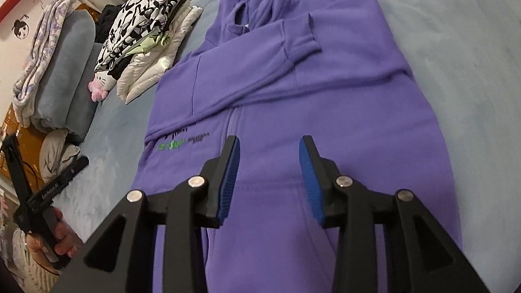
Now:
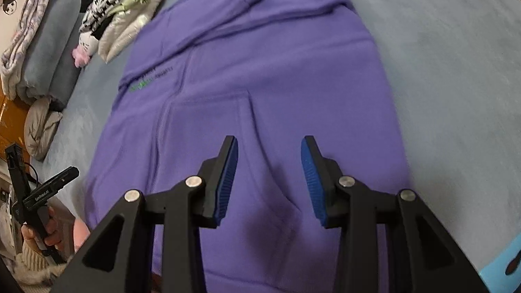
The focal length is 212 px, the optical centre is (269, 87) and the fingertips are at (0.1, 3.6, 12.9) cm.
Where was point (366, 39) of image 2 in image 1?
[431, 121]
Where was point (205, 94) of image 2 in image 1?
[258, 180]
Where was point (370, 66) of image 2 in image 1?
[437, 155]
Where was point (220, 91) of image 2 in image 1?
[276, 178]
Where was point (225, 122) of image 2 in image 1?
[287, 214]
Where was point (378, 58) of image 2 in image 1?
[443, 143]
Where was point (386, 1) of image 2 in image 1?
[441, 62]
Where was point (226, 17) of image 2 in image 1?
[268, 77]
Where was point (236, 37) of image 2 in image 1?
[283, 105]
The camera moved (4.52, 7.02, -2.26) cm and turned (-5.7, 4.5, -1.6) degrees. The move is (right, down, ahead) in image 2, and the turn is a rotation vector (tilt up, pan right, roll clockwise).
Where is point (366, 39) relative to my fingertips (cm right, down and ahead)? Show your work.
Same point in image 1: (431, 121)
Lens distortion: too large to triangulate
Depth ~ 20.1 cm
Right of the camera ~ 10.2 cm
Down from the camera ~ -5.0 cm
Offset = (right, down, depth) - fingertips = (10.2, -5.0, 20.1) - (0.1, 3.6, 12.9) = (10.1, -8.6, 7.2) cm
Between the fingers? no
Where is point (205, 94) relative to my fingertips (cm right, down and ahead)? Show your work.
Same point in image 1: (258, 180)
Lens distortion: too large to triangulate
Depth ~ 25.2 cm
Right of the camera ~ -7.9 cm
Down from the camera ~ 0.9 cm
Offset = (right, down, depth) - fingertips = (-7.9, 0.9, 25.2) - (0.1, 3.6, 12.9) = (-8.0, -2.7, 12.3) cm
Between the fingers? no
